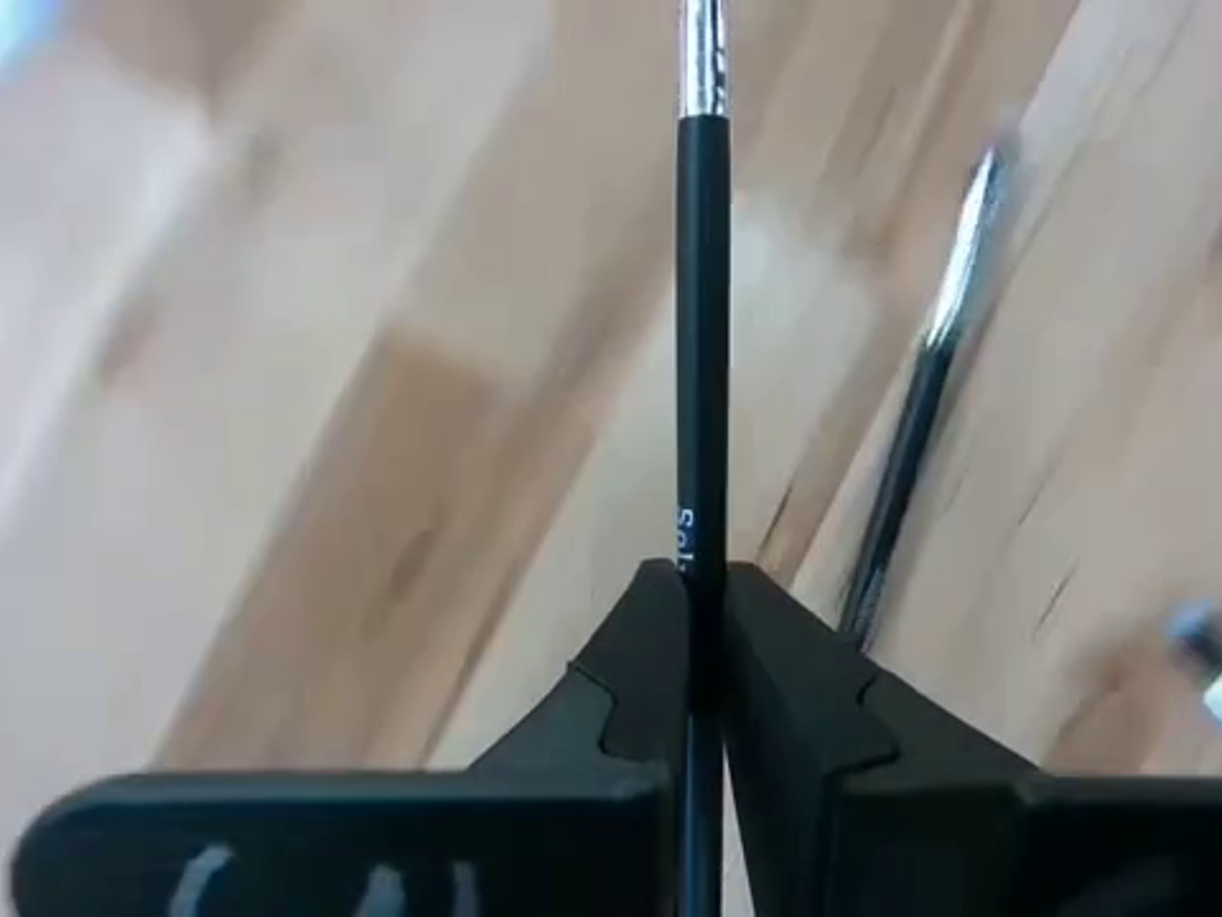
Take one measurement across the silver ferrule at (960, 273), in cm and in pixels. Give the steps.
Physical size ≈ 4.0 cm
Opposite edges: (938, 344), (1000, 147)
Apparent size = √((1000 − 938)² + (344 − 147)²) = 207 px
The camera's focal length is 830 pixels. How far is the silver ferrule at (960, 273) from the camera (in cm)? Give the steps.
Depth = focal length × physical size / apparent size = 830 × 4.0 / 207 = 16.0 cm
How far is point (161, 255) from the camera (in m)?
0.147
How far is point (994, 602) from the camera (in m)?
0.151
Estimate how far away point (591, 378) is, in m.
0.150
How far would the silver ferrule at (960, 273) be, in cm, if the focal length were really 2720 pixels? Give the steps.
Depth = focal length × physical size / apparent size = 2720 × 4.0 / 207 = 52.6 cm
